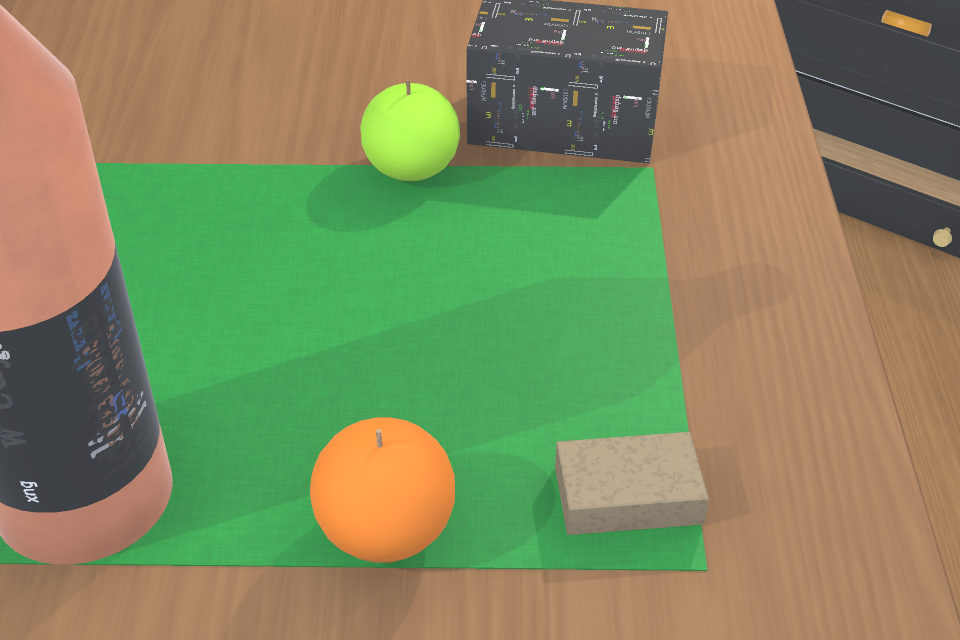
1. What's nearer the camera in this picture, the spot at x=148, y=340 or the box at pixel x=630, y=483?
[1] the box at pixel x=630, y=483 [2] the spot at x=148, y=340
1
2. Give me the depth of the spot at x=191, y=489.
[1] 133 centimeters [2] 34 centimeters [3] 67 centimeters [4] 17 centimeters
3
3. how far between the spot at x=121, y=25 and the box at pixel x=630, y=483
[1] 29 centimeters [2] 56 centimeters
2
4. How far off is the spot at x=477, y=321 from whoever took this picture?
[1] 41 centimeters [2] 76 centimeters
2
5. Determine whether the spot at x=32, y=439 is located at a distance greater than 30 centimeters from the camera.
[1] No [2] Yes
2
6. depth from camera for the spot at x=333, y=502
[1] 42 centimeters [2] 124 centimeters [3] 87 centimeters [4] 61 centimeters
4
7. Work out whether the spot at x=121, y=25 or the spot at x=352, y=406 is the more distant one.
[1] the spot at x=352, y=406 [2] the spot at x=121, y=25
2
